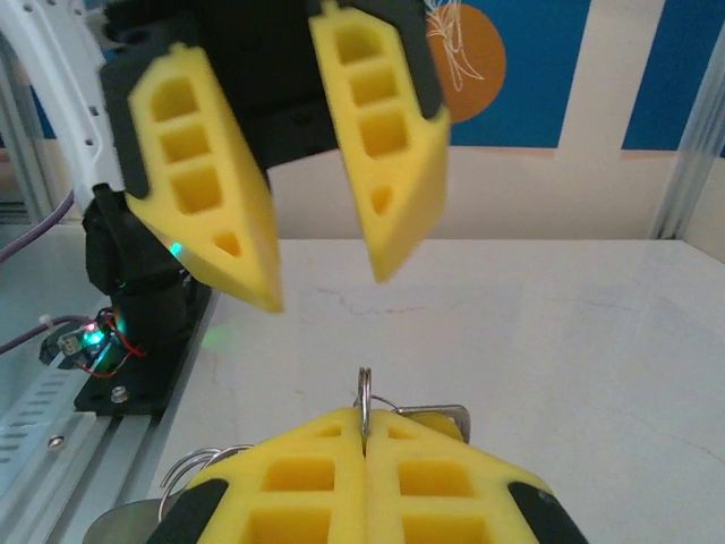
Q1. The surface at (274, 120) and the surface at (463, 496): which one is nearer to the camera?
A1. the surface at (463, 496)

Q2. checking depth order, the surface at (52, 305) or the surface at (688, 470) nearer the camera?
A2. the surface at (688, 470)

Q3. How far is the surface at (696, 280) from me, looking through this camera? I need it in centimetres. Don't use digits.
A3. fifty-nine centimetres

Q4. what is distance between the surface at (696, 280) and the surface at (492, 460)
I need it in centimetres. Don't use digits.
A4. sixty-seven centimetres

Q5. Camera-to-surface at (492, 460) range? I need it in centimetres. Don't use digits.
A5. seven centimetres

